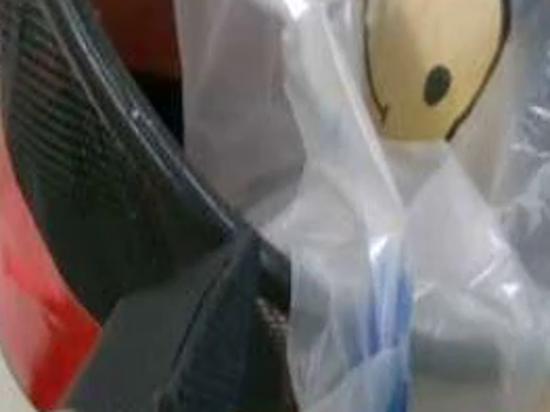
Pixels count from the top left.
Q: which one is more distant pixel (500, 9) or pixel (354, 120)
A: Pixel (500, 9).
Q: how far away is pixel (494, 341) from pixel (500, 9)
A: 15.2 cm.
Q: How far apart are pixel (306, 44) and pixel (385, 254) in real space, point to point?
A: 4.0 cm.
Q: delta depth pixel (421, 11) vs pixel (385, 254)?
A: 15.2 cm.
